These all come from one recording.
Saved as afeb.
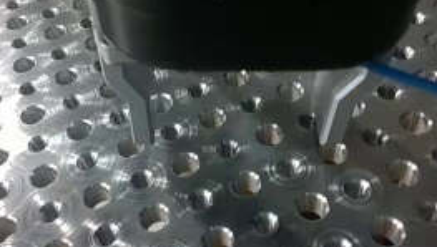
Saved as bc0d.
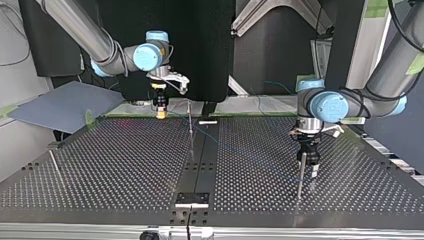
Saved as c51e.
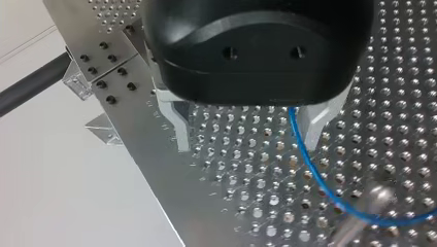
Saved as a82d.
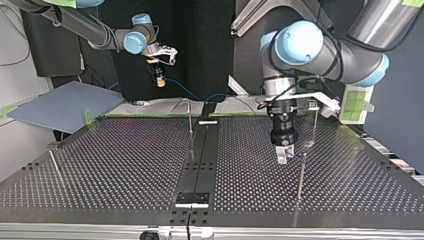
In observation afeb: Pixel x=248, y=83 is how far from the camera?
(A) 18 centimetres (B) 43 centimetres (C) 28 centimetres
(A)
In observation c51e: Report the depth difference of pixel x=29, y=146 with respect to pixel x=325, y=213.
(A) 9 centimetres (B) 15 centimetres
(B)
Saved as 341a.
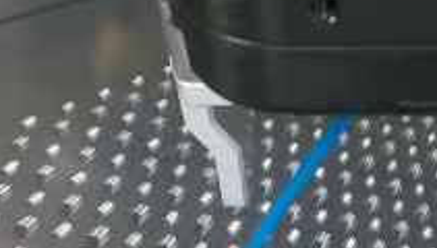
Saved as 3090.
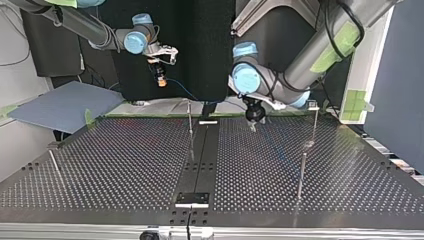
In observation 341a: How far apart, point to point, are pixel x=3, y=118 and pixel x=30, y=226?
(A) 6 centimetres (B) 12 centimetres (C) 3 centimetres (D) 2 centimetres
(A)
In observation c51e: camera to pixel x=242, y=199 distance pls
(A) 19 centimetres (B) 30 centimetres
(B)
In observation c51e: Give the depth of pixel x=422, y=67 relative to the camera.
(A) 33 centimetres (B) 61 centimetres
(A)
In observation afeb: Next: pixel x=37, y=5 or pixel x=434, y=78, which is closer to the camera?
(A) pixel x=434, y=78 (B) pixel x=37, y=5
(A)
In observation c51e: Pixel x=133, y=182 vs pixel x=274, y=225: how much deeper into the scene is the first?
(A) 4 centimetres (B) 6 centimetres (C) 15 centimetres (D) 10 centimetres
(D)
